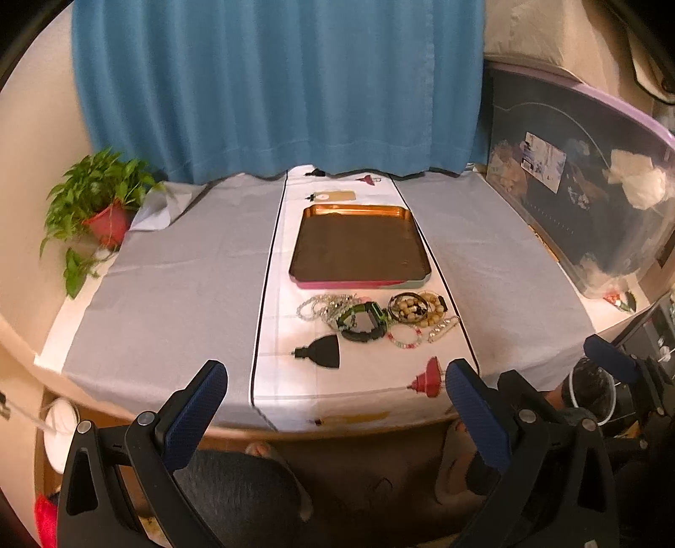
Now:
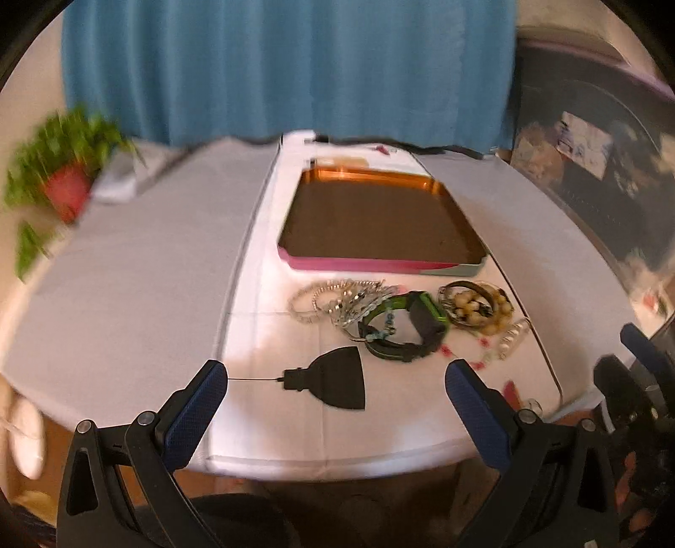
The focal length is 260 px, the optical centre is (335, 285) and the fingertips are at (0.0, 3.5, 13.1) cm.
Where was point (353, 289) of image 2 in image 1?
[335, 300]
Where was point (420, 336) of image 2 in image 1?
[372, 327]
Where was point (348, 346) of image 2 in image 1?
[331, 334]
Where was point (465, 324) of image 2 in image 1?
[404, 320]
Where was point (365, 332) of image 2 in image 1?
[339, 326]
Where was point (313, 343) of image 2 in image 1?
[311, 332]
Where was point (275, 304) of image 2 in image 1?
[289, 310]
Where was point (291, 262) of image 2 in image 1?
[298, 284]
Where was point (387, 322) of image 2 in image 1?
[352, 320]
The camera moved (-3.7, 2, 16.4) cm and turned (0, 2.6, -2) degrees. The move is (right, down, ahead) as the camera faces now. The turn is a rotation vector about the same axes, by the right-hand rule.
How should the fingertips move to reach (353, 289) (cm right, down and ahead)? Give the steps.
In image 1: (335, 300)
Lens distortion: small
Without the rotation = (335, 300) rotated by (0, -2.6, 2) degrees = (323, 300)
Disparity in x = 323 - 353 = -30 px
Pixels from centre = 323 - 335 = -12 px
Depth = (focal length * move right - pixels from centre * move ahead) / disparity = (260 * (-3.7) - (-12) * 16.4) / (-30) = (-962 - (-196.8)) / (-30) = -765.2 / (-30) = 25.5 cm
Right of the camera = (x - centre x) * depth / focal length = (353 - 335) * 25.5 / 260 = 1.8 cm
Down from the camera = (y - centre y) * depth / focal length = (289 - 285) * 25.5 / 260 = 0.4 cm
Offset = (right, down, depth) - fingertips = (1.8, 0.4, 25.5) - (0.0, 3.5, 13.1) = (1.8, -3.1, 12.4) cm
Between the fingers? no
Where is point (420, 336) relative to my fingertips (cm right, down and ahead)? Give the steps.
In image 1: (372, 327)
Lens distortion: small
Without the rotation = (372, 327) rotated by (0, -2.6, 2) degrees = (359, 328)
Disparity in x = 359 - 420 = -61 px
Pixels from centre = 359 - 335 = 24 px
Depth = (focal length * move right - pixels from centre * move ahead) / disparity = (260 * (-3.7) - 24 * 16.4) / (-61) = (-962 - 393.6) / (-61) = -1355.6 / (-61) = 22.2 cm
Right of the camera: about 7.7 cm
Down from the camera: about 4.6 cm
Offset = (right, down, depth) - fingertips = (7.7, 4.6, 22.2) - (0.0, 3.5, 13.1) = (7.7, 1.1, 9.1) cm
Between the fingers? no
